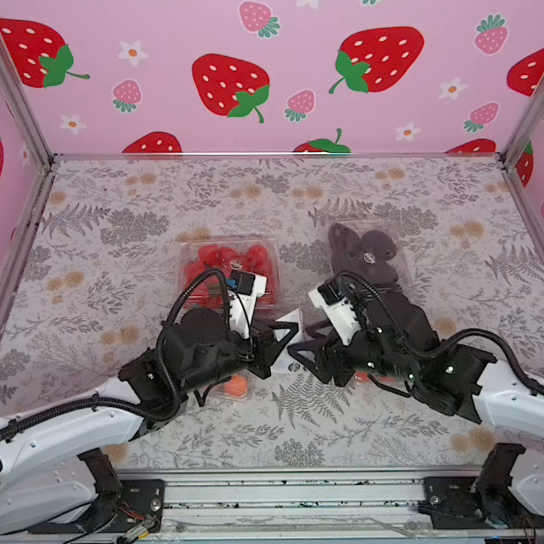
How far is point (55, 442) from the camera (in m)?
0.491
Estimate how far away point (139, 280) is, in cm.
102.0
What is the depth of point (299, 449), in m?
0.813
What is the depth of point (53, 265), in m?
1.037
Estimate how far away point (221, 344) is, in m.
0.603
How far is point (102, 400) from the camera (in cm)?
54.2
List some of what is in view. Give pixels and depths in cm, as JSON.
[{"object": "aluminium front rail", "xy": [219, 521], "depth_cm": 74.6}]
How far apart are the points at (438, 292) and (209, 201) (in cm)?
54.1
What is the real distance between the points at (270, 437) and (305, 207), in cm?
50.7
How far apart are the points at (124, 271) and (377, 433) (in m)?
0.578
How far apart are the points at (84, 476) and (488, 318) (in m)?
0.768
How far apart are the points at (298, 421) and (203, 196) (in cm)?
54.3
